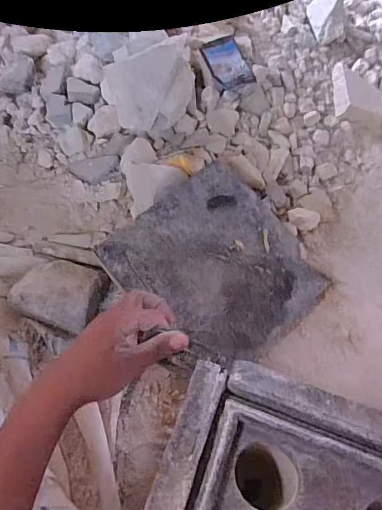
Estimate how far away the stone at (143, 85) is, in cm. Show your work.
Edges: (108, 102), (191, 66)
Real size: about 14.0 cm
Size in pixels = sqrt((191 - 108)^2 + (102 - 66)^2) = 90 px
Focal length: about 420 px
Depth = focal length * real size / size in pixels = 420 * 14.0 / 90 = 65.3 cm
